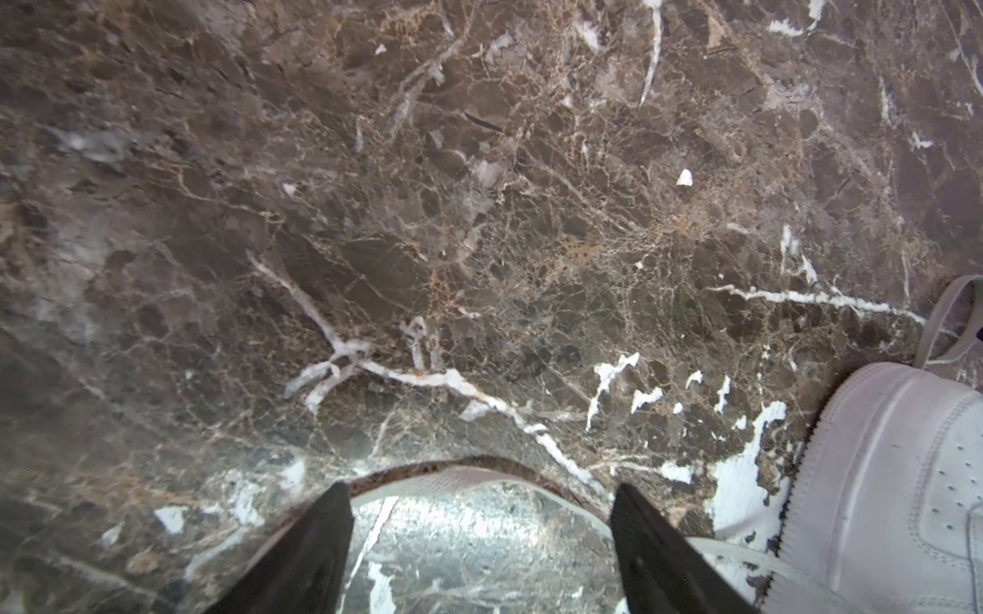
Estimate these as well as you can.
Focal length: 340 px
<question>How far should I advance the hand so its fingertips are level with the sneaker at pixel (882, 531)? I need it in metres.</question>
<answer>0.049 m from the fingertips.</answer>
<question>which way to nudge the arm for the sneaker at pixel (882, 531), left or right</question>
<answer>From what I can see, right.</answer>
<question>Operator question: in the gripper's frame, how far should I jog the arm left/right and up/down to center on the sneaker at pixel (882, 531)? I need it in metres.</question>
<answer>Move the gripper 0.216 m right and 0.094 m down.</answer>
